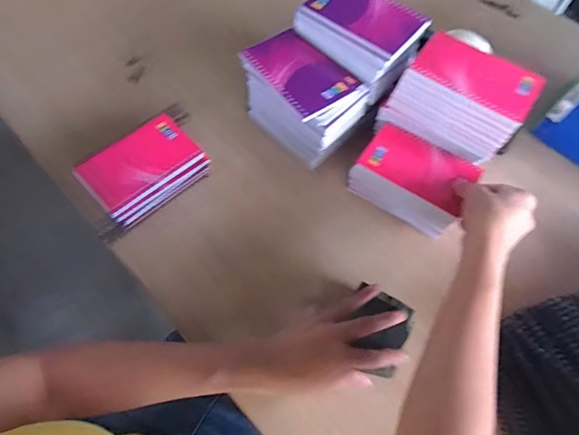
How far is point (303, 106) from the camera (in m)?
0.494
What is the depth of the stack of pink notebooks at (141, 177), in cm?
51.9
